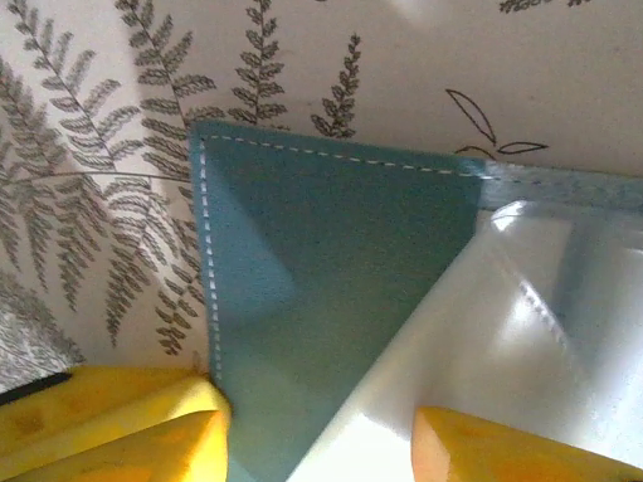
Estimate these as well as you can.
Prompt: Can you see whether the spot at pixel (481, 157) or the spot at pixel (155, 160) is farther from the camera?
Response: The farther one is the spot at pixel (155, 160).

Prompt: Estimate how far from the lens the spot at pixel (22, 34) is.
Response: Maybe 0.124 meters.

Prompt: Please tell me the depth of the spot at pixel (436, 364) as seen from the camera.
Response: Close to 0.092 meters.

Prompt: Q: distance between the spot at pixel (524, 191) and the spot at pixel (155, 160)?
Response: The distance is about 0.082 meters.

